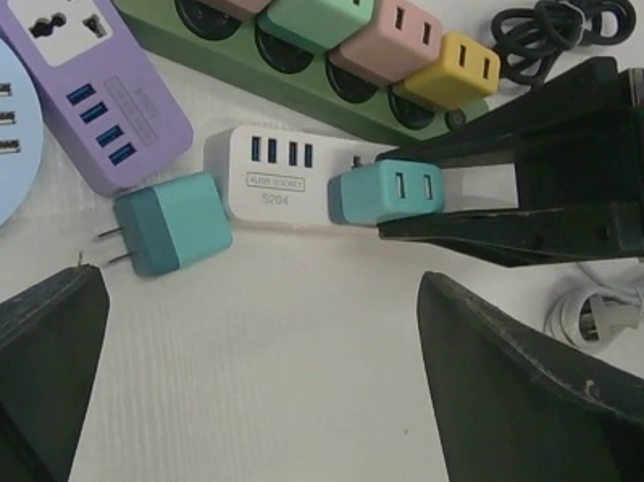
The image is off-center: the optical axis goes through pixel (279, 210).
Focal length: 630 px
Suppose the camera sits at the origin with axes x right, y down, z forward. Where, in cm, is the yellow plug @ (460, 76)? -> (9.5, -7.0, 33.0)
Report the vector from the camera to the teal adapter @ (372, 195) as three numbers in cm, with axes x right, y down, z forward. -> (4.5, -0.7, 30.6)
